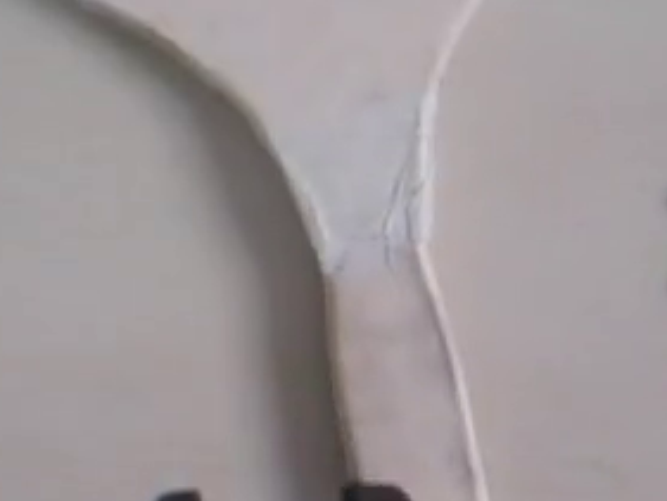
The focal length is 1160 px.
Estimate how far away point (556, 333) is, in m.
0.23
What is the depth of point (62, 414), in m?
0.24
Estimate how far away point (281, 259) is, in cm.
23.5
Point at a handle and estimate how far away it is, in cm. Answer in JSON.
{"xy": [402, 397], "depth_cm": 22.6}
